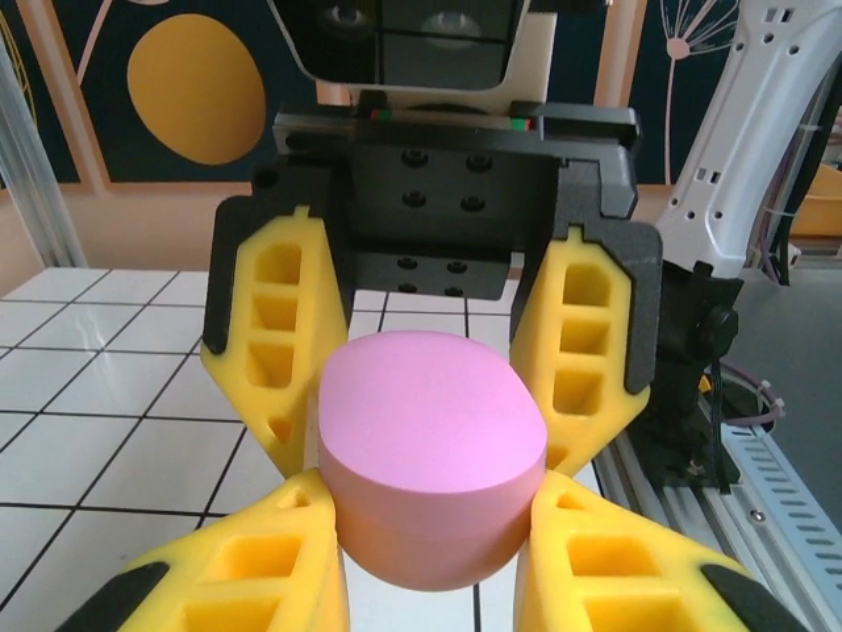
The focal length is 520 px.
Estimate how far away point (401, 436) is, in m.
0.080
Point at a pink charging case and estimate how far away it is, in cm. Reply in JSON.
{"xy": [434, 431], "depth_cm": 8.1}
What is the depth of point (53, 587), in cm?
33.6
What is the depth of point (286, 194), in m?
0.125
